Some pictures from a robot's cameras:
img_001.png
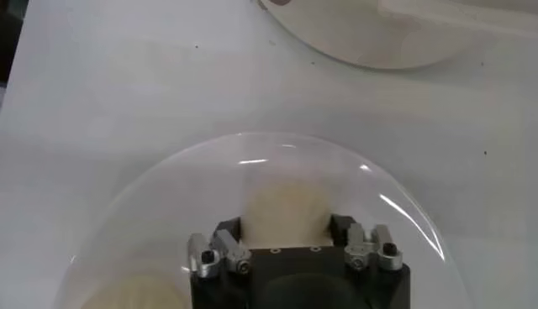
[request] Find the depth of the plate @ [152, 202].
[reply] 22.2 cm, roughly.
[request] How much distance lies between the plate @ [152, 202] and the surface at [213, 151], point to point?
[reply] Roughly 6.3 cm.
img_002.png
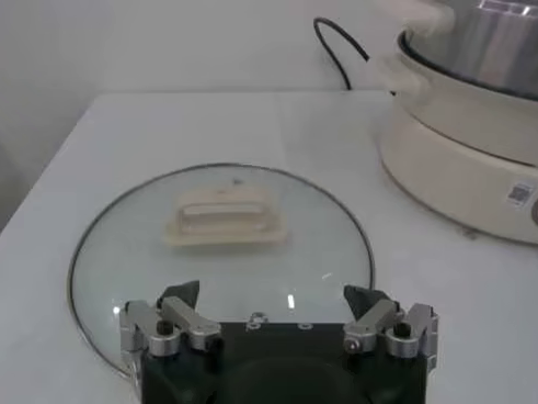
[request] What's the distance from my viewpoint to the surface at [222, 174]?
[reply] Somewhere near 43.9 cm.
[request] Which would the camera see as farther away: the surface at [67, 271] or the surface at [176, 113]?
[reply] The surface at [176, 113] is the more distant one.
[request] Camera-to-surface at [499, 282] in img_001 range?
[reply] Depth: 24.5 cm.
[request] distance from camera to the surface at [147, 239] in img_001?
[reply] Estimated at 22.0 cm.
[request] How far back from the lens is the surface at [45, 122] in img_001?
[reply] Somewhere near 24.1 cm.
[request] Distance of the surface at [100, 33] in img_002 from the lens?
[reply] Around 55.9 cm.
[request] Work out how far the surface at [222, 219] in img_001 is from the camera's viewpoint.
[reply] The camera is 23.6 cm from the surface at [222, 219] in img_001.
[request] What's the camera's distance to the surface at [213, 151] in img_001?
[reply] 23.2 cm or so.
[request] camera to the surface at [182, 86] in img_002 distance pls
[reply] 62.7 cm or so.
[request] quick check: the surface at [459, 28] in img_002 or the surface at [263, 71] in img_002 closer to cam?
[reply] That's the surface at [459, 28] in img_002.
